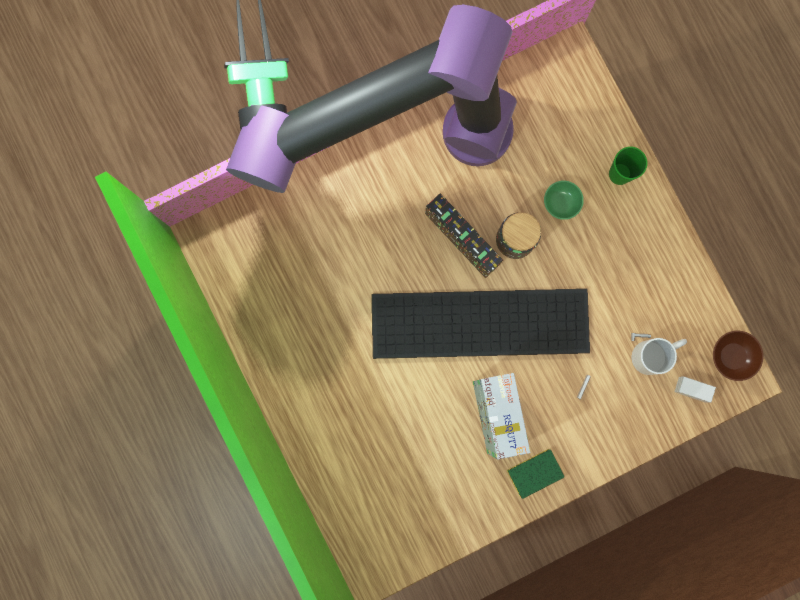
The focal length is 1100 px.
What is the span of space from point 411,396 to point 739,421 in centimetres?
110.2

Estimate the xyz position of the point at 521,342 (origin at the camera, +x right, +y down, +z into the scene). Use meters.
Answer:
(0.242, 0.085, 2.189)

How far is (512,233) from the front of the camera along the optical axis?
6.926 feet

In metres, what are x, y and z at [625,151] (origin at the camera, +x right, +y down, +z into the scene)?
(0.442, -0.291, 2.154)

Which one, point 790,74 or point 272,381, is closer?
point 272,381

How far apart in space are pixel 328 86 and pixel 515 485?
129.7 cm

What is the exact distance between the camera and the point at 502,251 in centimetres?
219.6

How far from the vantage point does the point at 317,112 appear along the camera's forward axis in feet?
5.974

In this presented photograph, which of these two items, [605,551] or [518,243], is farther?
[605,551]

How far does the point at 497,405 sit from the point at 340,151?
0.637 m

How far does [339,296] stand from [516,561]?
3.332 ft

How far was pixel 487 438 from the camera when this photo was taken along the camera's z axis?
2.096 meters

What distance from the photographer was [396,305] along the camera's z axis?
7.204ft

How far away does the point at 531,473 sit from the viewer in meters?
2.158

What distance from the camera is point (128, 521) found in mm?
2845

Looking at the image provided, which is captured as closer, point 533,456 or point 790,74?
point 533,456

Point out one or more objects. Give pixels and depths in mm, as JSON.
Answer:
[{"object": "mug", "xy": [655, 356], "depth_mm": 2200}, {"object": "block", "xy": [695, 389], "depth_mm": 2159}]

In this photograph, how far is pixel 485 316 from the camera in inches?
86.37
